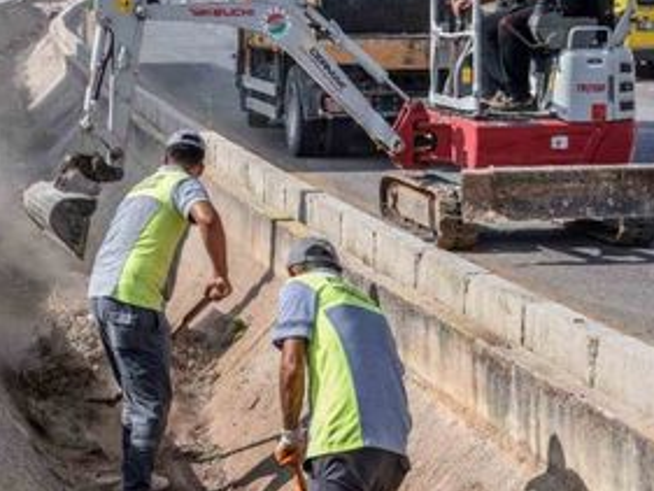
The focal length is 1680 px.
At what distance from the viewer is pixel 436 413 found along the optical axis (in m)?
7.89

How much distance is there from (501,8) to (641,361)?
498 cm

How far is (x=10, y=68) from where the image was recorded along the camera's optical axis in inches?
1190

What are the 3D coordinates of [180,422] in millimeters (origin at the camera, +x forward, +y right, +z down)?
(10547, -911, 1099)

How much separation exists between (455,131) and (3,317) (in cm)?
363

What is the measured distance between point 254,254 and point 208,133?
3.40m

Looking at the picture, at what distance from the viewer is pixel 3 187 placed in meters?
16.7

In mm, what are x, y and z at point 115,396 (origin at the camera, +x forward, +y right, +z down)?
(11132, -1389, 992)

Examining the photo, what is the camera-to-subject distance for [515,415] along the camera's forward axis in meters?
7.11

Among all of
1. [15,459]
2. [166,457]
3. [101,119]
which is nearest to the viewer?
[15,459]

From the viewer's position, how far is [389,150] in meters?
11.7

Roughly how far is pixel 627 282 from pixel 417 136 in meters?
2.34

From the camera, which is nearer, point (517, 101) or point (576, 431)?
point (576, 431)

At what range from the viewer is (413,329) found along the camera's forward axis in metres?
8.25

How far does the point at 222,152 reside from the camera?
13.6m

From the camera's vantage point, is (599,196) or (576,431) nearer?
(576,431)

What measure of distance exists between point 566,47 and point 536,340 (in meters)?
3.77

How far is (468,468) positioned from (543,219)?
3303 mm

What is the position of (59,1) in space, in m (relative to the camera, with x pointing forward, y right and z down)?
(47.10, -7.48, -6.84)

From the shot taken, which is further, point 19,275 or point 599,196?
point 19,275

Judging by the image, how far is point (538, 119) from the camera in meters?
10.9

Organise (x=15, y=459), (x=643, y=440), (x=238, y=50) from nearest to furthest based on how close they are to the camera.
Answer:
(x=643, y=440), (x=15, y=459), (x=238, y=50)

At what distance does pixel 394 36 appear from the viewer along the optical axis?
16.2m
